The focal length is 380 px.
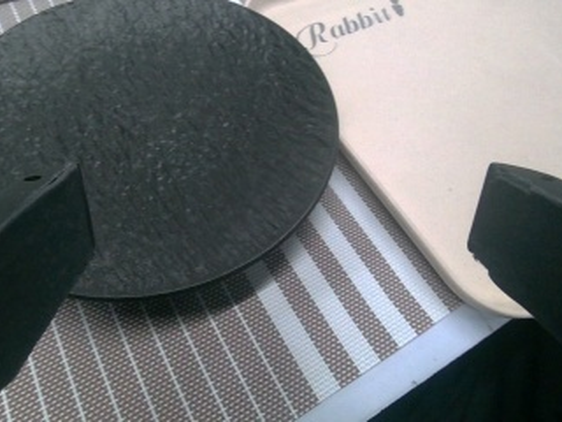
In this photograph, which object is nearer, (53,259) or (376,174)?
(53,259)

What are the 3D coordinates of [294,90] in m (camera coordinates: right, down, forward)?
(0.007, -0.070, 0.222)

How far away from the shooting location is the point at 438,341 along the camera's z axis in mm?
183

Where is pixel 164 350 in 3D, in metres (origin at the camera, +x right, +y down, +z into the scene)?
(-0.052, 0.062, 0.165)

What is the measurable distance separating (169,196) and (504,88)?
234 millimetres

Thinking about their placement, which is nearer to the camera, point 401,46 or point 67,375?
point 67,375

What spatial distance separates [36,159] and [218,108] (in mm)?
99

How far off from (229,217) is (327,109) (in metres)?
0.085

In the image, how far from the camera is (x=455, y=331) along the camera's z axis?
7.35 inches

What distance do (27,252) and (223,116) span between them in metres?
0.162

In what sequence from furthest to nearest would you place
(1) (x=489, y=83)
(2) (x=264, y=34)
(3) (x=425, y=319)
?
(1) (x=489, y=83)
(2) (x=264, y=34)
(3) (x=425, y=319)

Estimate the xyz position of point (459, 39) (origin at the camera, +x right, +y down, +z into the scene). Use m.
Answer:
(0.130, -0.125, 0.286)

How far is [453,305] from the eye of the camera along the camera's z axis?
19.3cm

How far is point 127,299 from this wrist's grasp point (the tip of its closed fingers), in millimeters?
85

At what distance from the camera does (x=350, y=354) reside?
0.573ft

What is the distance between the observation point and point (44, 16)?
22.4cm

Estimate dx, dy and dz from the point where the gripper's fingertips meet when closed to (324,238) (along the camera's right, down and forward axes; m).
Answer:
(0.024, 0.019, 0.093)

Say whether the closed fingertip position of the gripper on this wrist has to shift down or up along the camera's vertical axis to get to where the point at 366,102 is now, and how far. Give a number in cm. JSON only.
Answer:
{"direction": "up", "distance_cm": 6.4}

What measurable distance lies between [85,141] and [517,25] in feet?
1.054

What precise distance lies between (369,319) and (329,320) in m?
0.020

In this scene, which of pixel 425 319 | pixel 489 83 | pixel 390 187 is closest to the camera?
pixel 425 319

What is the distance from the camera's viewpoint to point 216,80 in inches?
8.85

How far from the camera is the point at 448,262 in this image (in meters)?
0.201

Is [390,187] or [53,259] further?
[390,187]

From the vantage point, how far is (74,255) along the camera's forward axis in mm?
77

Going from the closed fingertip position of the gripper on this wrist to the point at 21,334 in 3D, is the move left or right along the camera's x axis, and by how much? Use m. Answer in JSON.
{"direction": "left", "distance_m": 0.043}

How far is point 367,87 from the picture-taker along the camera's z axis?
254 mm
